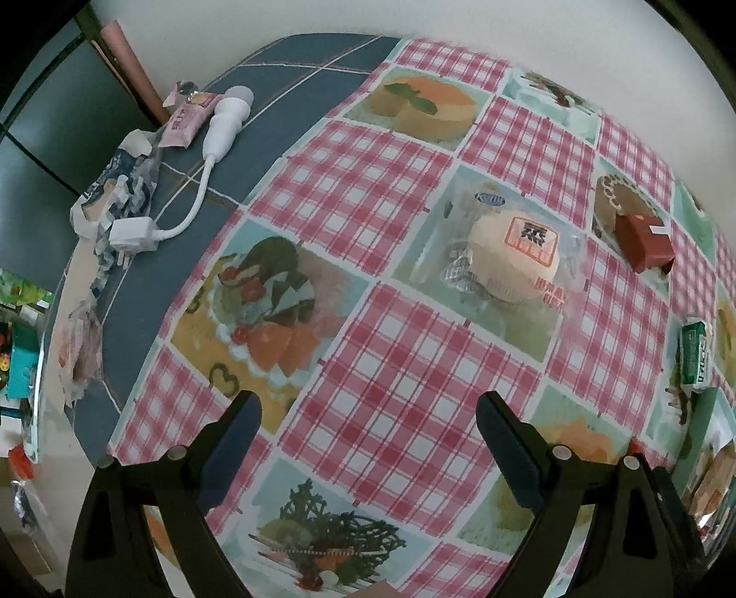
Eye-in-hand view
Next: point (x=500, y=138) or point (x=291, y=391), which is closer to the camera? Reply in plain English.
Of point (x=291, y=391) and point (x=500, y=138), the one nearer the lens is point (x=291, y=391).
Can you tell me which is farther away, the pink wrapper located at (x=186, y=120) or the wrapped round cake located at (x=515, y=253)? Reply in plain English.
Of the pair the pink wrapper located at (x=186, y=120) and the wrapped round cake located at (x=515, y=253), the one farther out is the pink wrapper.
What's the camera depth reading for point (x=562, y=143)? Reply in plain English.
Seen from the camera, point (x=562, y=143) lies at a depth of 7.5 inches.
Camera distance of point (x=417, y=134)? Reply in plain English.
From where the picture was taken, point (x=417, y=134) is about 8.2 inches away.
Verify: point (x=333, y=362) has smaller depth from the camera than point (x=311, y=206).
yes
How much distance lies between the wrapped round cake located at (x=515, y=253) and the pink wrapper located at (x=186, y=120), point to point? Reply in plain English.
The straight-line distance between the wrapped round cake located at (x=515, y=253) and the pink wrapper located at (x=186, y=120) is 14.3 inches.
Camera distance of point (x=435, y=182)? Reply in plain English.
Looking through the camera, point (x=435, y=182) is about 7.6 inches away.
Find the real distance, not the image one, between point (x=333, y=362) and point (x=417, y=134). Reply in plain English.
Straight-line distance, point (x=333, y=362) to point (x=417, y=134): 7.9 inches.
